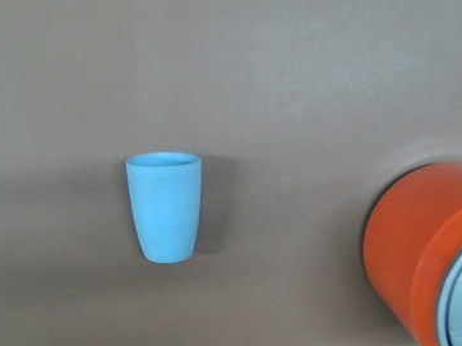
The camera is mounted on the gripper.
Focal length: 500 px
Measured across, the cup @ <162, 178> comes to 7.0 cm.
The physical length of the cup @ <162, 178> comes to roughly 11.8 cm.
